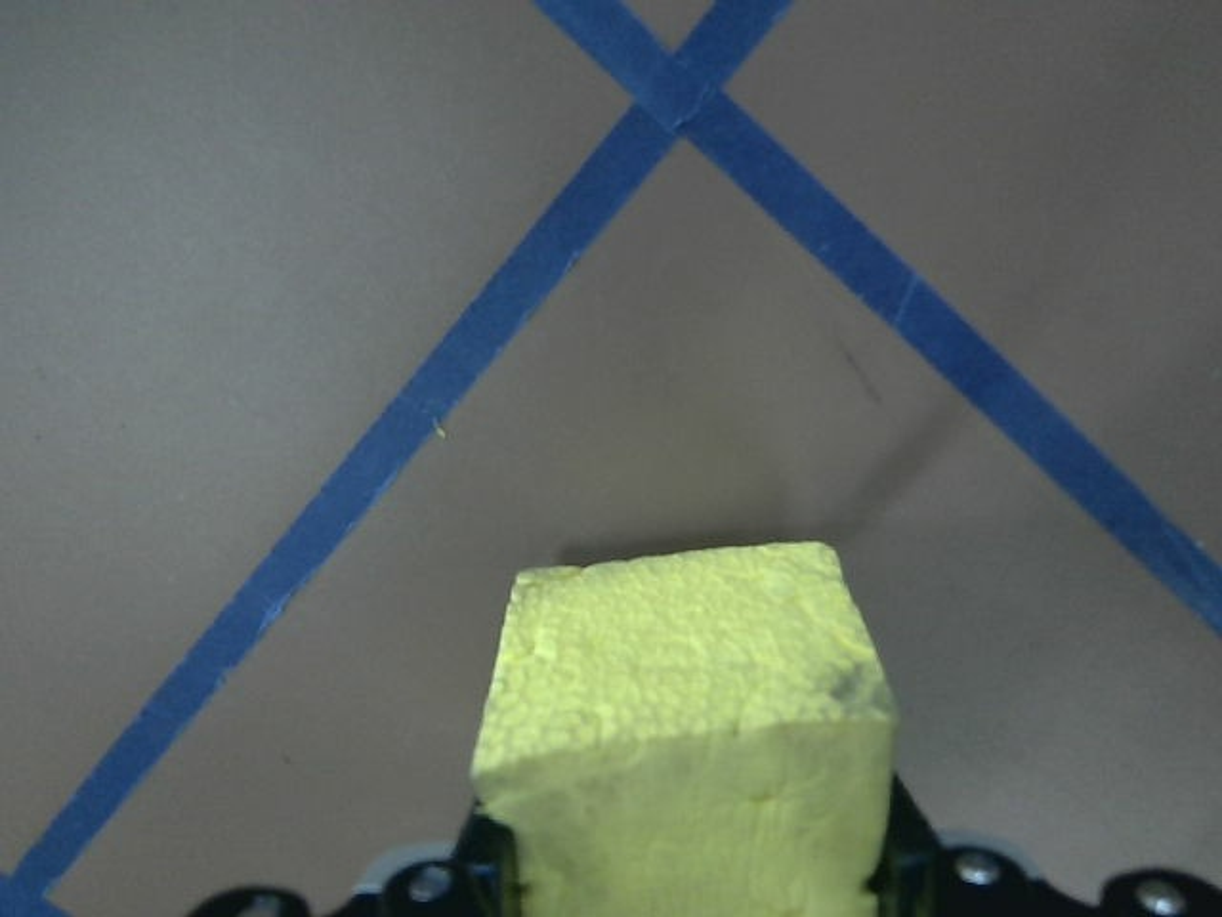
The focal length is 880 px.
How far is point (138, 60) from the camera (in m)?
0.15
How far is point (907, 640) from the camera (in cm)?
18.5
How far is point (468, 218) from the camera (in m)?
0.16
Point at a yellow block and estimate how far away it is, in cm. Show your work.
Location: (690, 726)
Opposite edges: (482, 729), (892, 729)
Span in the image = 892 - 482 = 410 px
Physical span: about 5.5 cm
Distance = focal length * physical span / span in the image = 880 * 5.5 / 410 = 11.8 cm
